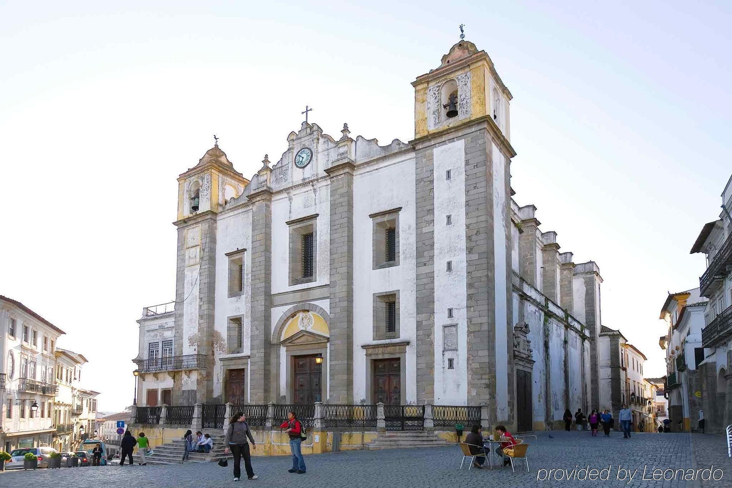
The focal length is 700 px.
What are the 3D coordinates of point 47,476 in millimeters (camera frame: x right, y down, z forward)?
(-7894, 5769, 17406)

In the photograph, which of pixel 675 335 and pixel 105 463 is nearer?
pixel 105 463

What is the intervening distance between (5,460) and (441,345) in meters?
16.5

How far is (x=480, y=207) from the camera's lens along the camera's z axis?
1007 inches

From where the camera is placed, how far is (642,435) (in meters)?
29.4

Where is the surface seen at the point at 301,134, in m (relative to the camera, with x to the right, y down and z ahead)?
(-2.97, -5.08, 32.44)

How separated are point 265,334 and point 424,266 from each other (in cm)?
860

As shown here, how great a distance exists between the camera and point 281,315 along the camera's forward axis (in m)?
31.1

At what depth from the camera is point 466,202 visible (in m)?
26.0

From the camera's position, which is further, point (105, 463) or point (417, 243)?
point (105, 463)

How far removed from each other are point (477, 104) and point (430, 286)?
718cm

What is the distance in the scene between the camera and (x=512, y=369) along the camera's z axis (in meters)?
26.3

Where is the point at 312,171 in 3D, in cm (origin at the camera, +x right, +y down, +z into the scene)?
(-239, -326, 3153)

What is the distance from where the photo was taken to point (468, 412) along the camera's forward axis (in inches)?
931

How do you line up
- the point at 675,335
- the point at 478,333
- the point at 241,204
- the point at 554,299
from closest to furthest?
the point at 478,333, the point at 241,204, the point at 554,299, the point at 675,335

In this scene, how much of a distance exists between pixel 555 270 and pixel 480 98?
57.1 ft

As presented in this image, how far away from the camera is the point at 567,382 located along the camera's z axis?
3712 centimetres

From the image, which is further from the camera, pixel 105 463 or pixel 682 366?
pixel 682 366

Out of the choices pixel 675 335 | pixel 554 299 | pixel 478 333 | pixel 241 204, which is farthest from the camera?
pixel 675 335

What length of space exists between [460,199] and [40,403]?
38865 mm

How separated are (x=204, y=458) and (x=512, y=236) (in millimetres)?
16326

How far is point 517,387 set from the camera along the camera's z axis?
2727cm

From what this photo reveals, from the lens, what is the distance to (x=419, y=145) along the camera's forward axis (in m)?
27.9
